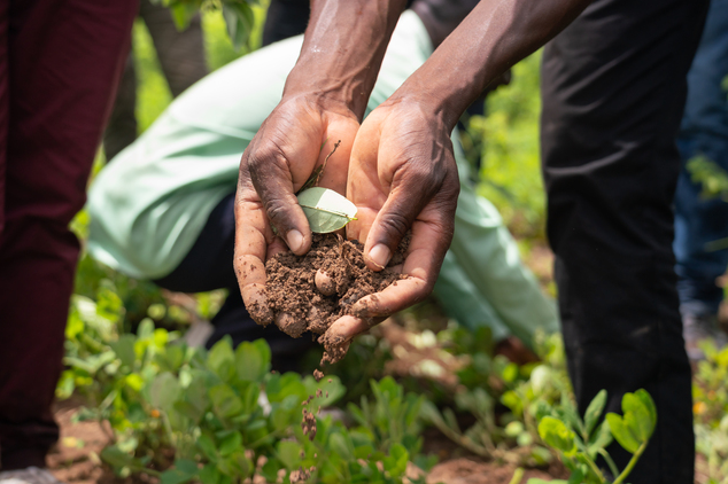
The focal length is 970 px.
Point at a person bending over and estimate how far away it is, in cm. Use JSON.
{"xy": [202, 176], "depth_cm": 136.5}
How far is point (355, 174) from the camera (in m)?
0.861
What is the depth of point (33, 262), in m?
1.098
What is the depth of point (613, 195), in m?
1.048
